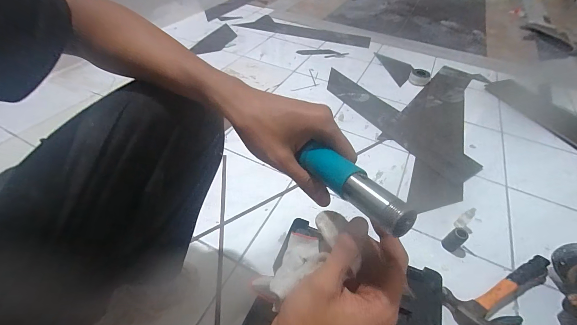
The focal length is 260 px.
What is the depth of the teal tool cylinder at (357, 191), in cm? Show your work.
Endpoints: (304, 149), (410, 229)
Physical size: about 11.2 cm
Apparent size = sqrt((410 - 304)^2 + (229 - 149)^2) = 133 px
Depth = focal length * physical size / apparent size = 260 * 11.2 / 133 = 21.9 cm
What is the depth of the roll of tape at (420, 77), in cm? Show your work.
Endpoints: (408, 78), (431, 78)
Physical size: about 10.7 cm
Apparent size = 431 - 408 = 23 px
Depth = focal length * physical size / apparent size = 260 * 10.7 / 23 = 121.0 cm
